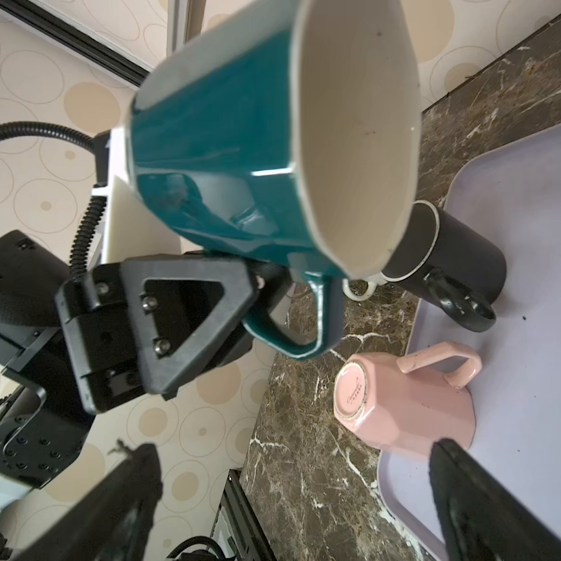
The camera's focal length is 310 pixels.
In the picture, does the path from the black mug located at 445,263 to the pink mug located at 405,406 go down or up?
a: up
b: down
b: down
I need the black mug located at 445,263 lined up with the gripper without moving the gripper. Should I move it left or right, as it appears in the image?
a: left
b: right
a: left
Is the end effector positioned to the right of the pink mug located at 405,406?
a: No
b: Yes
a: No
